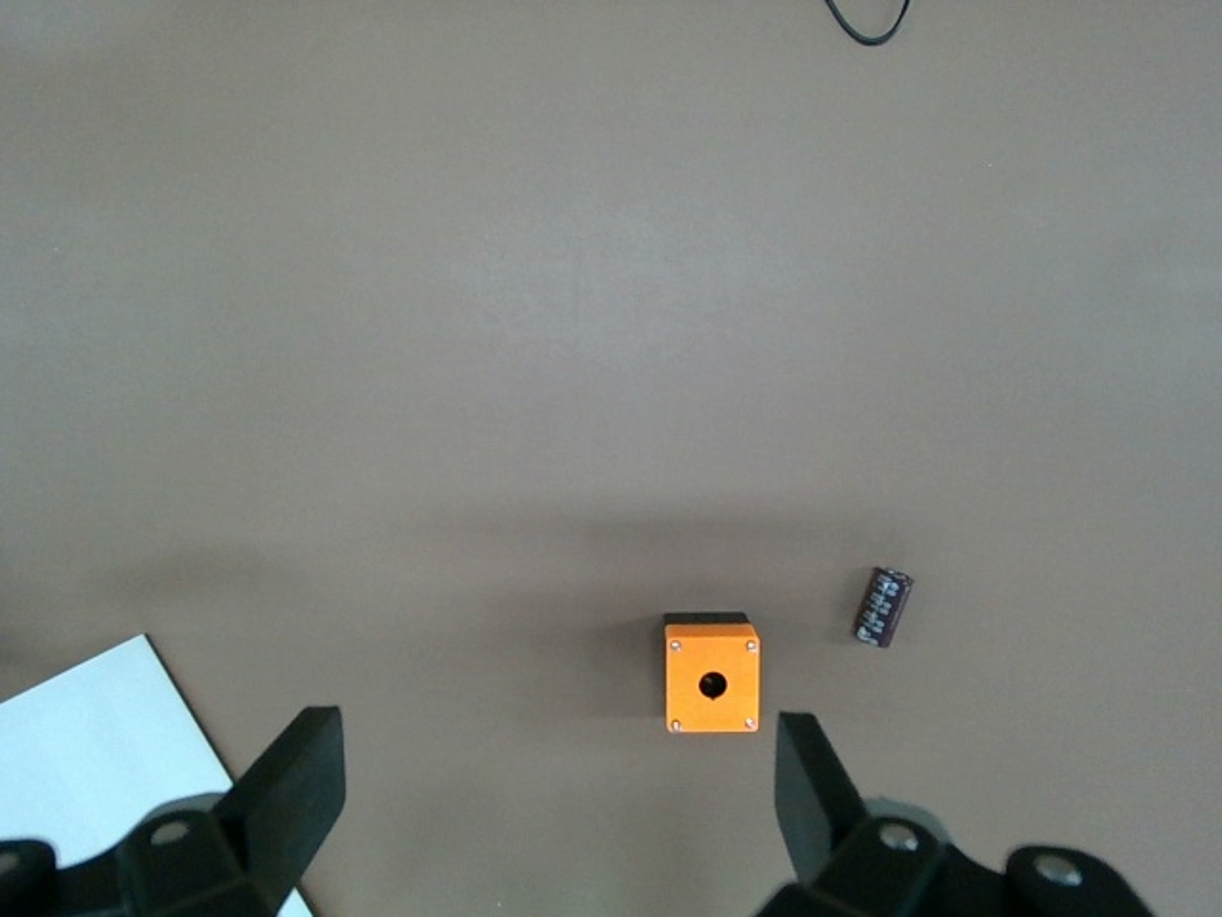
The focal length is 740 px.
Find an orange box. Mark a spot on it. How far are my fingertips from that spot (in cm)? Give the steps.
Where the fingertips would meet: pixel (567, 730), depth: about 16.4 cm
Orange box: pixel (715, 650), depth: about 58.0 cm
Ahead = object depth - fingertip depth = 58.0 - 16.4 = 41.6 cm
Right of the fingertips: about 8.9 cm
Down from the fingertips: about 8.9 cm
Distance = sqrt(ahead^2 + right^2 + down^2) = sqrt(41.6^2 + 8.9^2 + 8.9^2) = 43.5 cm
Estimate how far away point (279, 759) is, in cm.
12.7
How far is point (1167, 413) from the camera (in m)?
0.613
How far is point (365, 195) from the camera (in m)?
0.599
